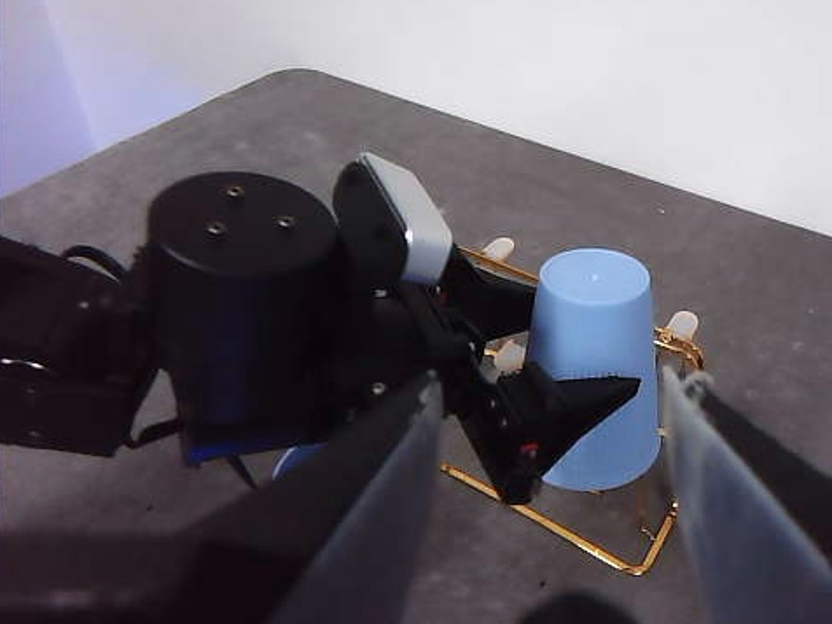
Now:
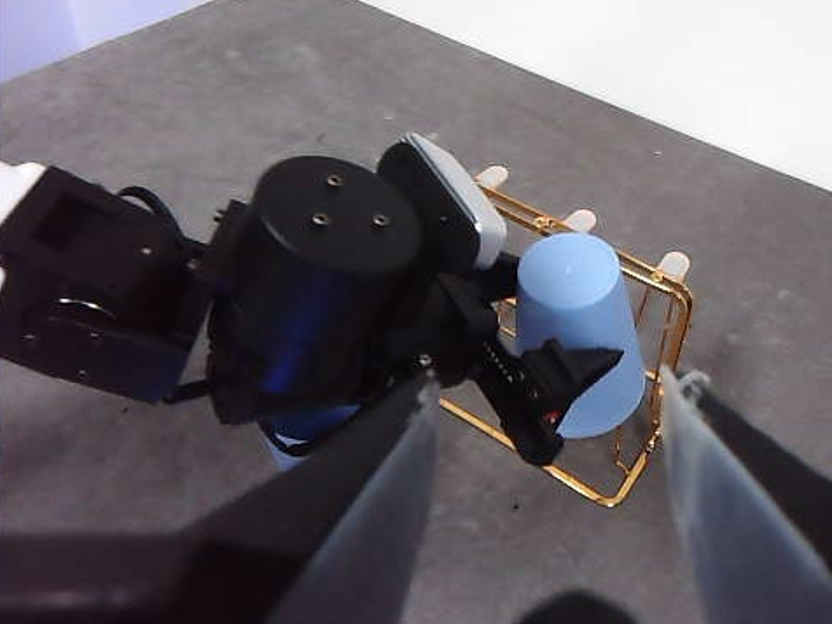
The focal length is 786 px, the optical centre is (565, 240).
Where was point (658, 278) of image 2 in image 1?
[666, 339]
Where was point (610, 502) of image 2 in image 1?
[638, 570]
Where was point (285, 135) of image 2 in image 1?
hidden
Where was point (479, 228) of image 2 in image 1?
moved
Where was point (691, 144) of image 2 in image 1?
[693, 201]
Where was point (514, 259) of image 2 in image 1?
moved
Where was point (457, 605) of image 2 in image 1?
out of view
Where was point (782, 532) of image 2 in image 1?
on the gripper
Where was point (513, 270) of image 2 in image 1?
moved
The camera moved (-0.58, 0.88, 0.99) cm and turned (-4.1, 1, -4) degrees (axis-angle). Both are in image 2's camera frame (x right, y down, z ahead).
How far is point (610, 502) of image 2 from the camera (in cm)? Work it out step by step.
In image 1: (638, 570)
Lens distortion: small
With the camera's turn undone = (638, 570) rotated by (4.1, -1, 4) degrees = (602, 509)
Parallax in x = 602 - 610 = -8 px, too small to triangulate
Estimated depth ~ 56.7 cm
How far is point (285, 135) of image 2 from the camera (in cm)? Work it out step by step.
In image 1: hidden, so can't triangulate
Estimated depth ~ 85.1 cm
